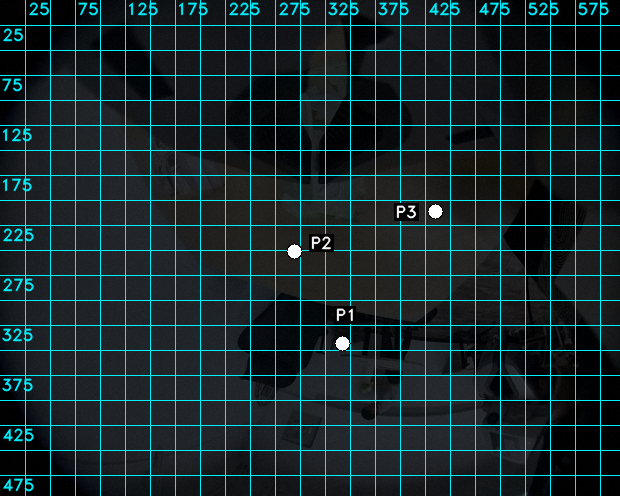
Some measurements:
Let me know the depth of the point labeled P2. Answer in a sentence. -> Its depth is about 34.2 centimetres.
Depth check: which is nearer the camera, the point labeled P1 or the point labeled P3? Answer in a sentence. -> The point labeled P3 is closer to the camera.
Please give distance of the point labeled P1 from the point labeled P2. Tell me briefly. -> Around 259.3 centimetres, point to point.
